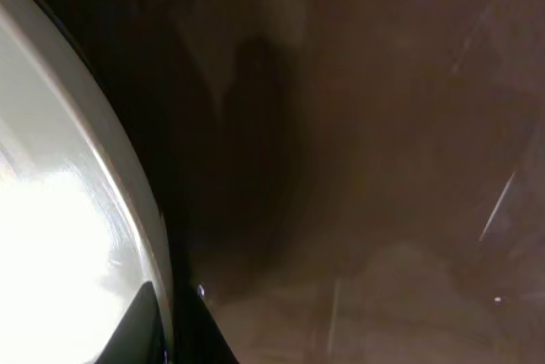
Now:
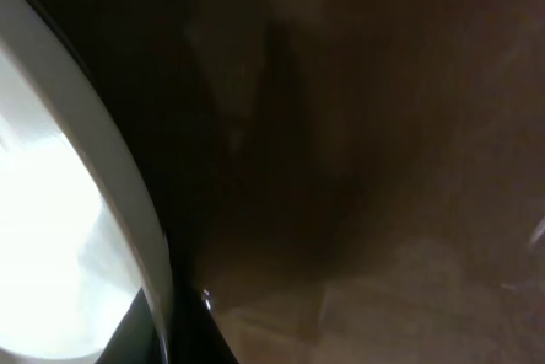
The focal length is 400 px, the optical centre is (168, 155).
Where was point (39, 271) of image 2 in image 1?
[35, 334]
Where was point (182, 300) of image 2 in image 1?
on the gripper
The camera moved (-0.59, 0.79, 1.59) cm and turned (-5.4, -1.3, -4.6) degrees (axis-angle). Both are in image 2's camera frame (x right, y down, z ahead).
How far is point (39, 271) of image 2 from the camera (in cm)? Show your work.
Match in image 1: (35, 334)
Lens distortion: small
Without the rotation = (35, 334) rotated by (5.4, 1.3, 4.6) degrees = (38, 279)
Shift in y = 279 - 271 = 8 px, too small to triangulate
Depth by eye ≈ 12.4 cm
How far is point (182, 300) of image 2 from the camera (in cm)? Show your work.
Match in image 1: it moves with the camera, so can't triangulate
Depth by eye ≈ 8.2 cm
